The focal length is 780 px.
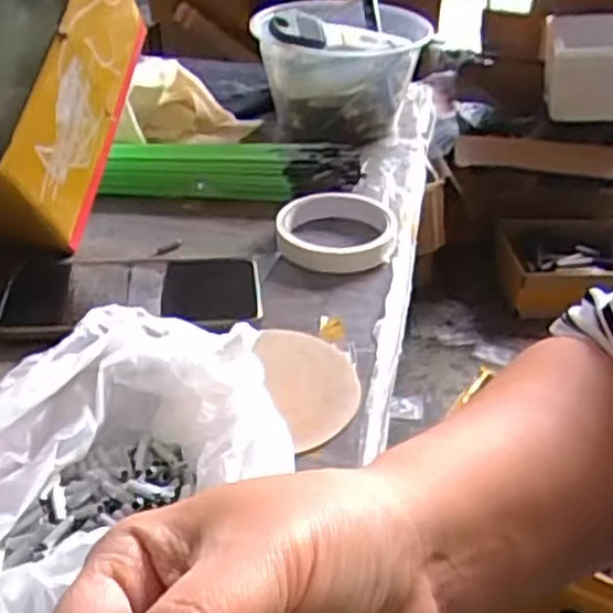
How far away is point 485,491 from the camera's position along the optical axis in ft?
0.778

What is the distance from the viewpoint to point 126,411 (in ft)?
1.351

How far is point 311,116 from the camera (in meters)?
0.699

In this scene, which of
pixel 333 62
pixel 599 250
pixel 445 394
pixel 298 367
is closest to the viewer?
pixel 298 367

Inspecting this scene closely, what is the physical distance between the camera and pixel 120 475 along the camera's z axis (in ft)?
1.226

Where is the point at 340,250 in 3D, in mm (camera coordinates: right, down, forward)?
(23, -38, 539)

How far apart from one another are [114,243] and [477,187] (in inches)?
47.63

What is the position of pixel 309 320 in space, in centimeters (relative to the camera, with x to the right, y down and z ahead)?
(0.2, 0.9, 50.0)

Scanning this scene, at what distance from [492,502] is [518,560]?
0.079 ft

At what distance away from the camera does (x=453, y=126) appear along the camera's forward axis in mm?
1686

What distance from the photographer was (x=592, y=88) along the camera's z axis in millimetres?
1535

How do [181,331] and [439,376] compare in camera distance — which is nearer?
[181,331]

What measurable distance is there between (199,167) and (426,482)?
43.8 centimetres

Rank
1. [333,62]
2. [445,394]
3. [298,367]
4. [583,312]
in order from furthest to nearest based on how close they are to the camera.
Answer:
[445,394] → [333,62] → [298,367] → [583,312]

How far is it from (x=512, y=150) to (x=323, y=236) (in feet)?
3.824

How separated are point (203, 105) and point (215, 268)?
0.720 ft

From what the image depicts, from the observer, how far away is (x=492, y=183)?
1.661 meters

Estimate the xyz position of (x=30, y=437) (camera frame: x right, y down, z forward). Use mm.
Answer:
(-135, 64, 380)

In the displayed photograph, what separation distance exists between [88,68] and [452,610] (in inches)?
17.11

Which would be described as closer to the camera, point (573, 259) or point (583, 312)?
point (583, 312)

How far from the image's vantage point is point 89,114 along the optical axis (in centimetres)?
53.9

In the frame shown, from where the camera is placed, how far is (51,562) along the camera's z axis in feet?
1.027

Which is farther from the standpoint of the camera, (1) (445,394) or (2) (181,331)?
(1) (445,394)
